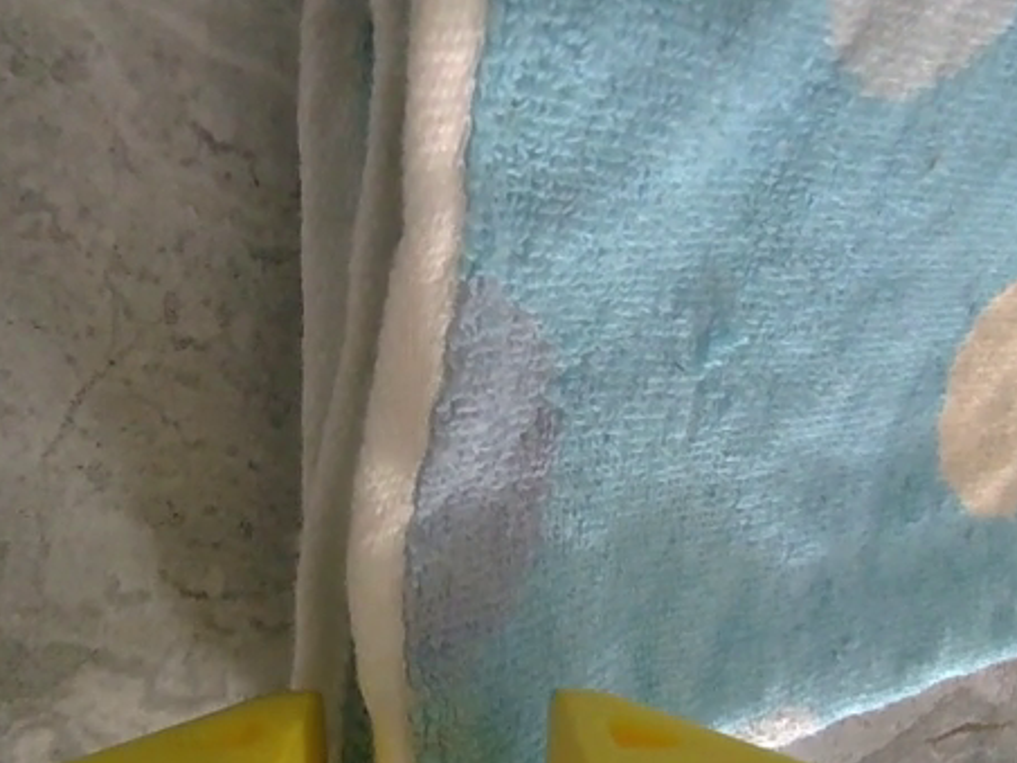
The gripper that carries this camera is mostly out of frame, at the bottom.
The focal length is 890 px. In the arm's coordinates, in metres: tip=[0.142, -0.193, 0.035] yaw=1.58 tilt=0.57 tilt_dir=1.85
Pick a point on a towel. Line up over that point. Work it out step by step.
Towel: pixel (718, 196)
Going straight down, the gripper lands at: (435, 738)
Gap right in the image ≈ 0.038 m
Gap up in the image ≈ 0.055 m
Image right, in the arm's axes = (cos(yaw), sin(yaw)) = (cos(1.58), sin(1.58)) = (-0.009, 1.000)
Image up, in the arm's axes = (-sin(yaw), cos(yaw)) = (-1.000, -0.009)
Move = gap right × image right + gap up × image up = 0.038 × (-0.009, 1.000) + 0.055 × (-1.000, -0.009) = (-0.055, 0.038) m
New position = tip + move = (0.142, -0.193) + (-0.055, 0.038) = (0.087, -0.155) m
Length of the move = √((-0.055)² + 0.038²) = 0.067 m
Lined up already (within 0.02 m)? 0.067 ≥ 0.02, so no
